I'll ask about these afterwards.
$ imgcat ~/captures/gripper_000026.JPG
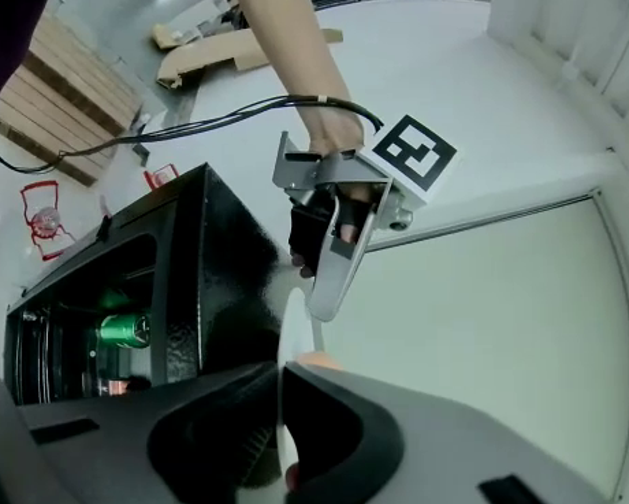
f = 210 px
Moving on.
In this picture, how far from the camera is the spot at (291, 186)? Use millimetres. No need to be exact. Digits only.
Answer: 191
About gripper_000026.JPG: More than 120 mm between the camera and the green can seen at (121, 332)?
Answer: Yes
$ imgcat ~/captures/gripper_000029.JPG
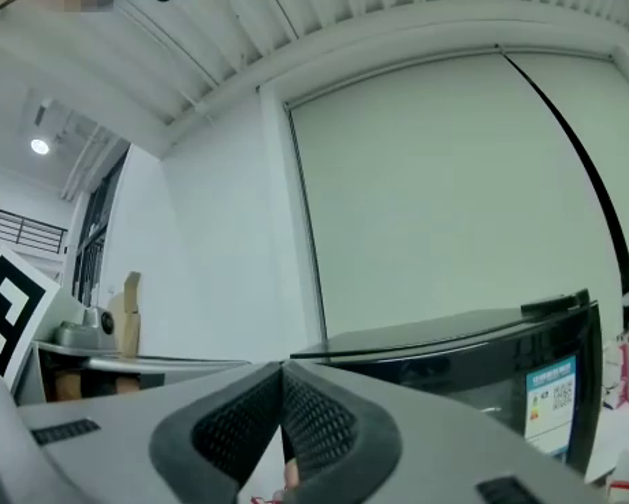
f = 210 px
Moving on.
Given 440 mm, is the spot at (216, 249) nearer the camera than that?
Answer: No
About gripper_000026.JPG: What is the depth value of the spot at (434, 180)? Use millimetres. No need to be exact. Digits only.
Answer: 141
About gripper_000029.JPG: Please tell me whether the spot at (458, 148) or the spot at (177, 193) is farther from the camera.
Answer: spot at (177, 193)
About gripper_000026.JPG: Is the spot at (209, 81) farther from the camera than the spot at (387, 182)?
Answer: Yes
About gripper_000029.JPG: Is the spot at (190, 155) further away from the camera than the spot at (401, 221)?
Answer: Yes
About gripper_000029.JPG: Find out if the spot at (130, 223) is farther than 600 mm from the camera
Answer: Yes
